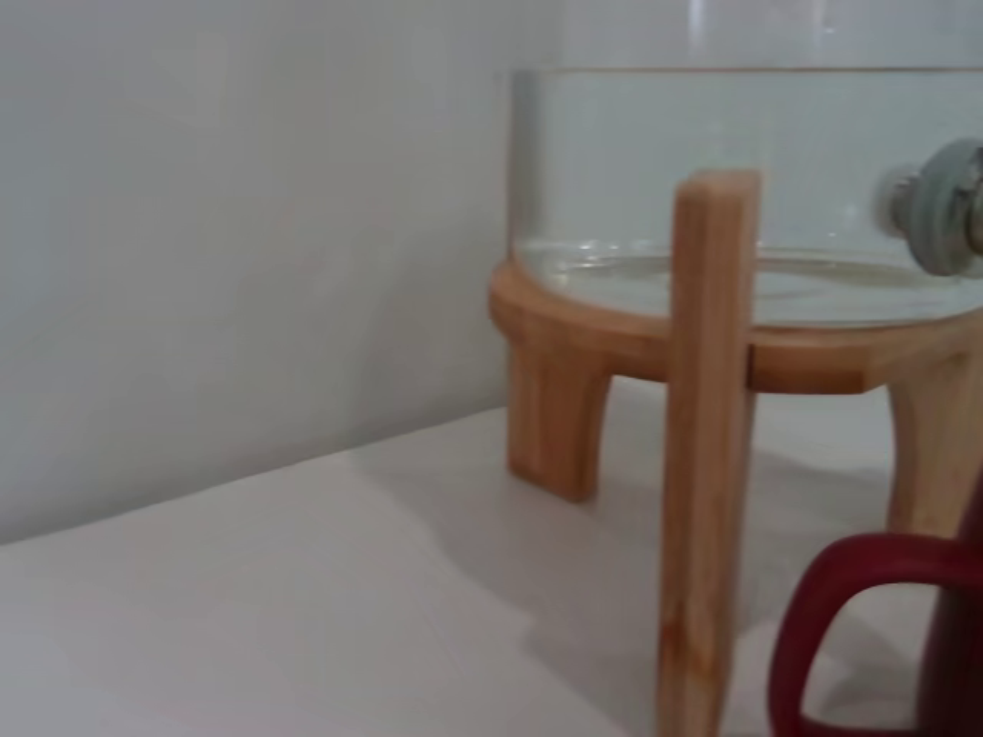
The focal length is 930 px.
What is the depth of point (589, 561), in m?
0.333
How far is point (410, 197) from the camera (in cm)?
42.1
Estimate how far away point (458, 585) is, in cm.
31.8
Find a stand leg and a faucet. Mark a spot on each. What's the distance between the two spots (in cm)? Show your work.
Stand leg: at (707, 446), depth ≈ 21.1 cm
Faucet: at (940, 208), depth ≈ 22.3 cm
Difference across the image ≈ 8.0 cm
Depth difference = 22.3 − 21.1 = 1.2 cm
Total distance = √(difference across the image² + depth difference²) = √(8.0² + 1.2²) = 8.1 cm
